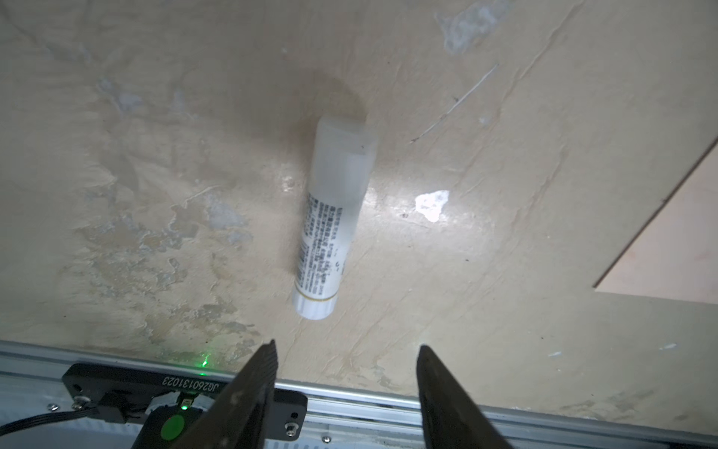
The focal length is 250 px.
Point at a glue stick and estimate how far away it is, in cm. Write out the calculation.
Pixel: (334, 217)
Edges: (305, 214), (357, 224)
Span in the image = √((357 − 305)² + (224 − 214)²) = 53 px
Physical span ≈ 2.3 cm
Depth = focal length × physical span / span in the image = 250 × 2.3 / 53 = 10.8 cm
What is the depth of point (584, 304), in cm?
16.6
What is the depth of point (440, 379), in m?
0.082
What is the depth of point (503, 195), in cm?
12.7
